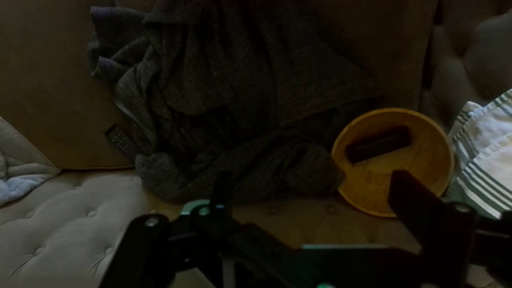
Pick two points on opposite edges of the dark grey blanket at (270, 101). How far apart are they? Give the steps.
True span ≈ 68.9 cm
Opposite edges: (114, 101), (380, 101)
Apparent span = 380 - 114 = 266 px
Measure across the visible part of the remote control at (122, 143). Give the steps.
True span ≈ 10.4 cm
Opposite edges: (108, 129), (135, 156)
Apparent span = √((135 - 108)² + (156 - 129)²) = 38 px
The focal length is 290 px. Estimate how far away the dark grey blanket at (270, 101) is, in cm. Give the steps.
Distance = focal length × true span / apparent span = 290 × 68.9 / 266 = 75.1 cm
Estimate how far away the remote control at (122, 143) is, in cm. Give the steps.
Distance = focal length × true span / apparent span = 290 × 10.4 / 38 = 79.4 cm
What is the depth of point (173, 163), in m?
0.761
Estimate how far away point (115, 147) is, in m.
0.834
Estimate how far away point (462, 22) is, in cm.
68.2
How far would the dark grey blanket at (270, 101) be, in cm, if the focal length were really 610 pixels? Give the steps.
Distance = focal length × true span / apparent span = 610 × 68.9 / 266 = 158.0 cm
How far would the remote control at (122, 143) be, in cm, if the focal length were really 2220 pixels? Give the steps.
Distance = focal length × true span / apparent span = 2220 × 10.4 / 38 = 607.6 cm
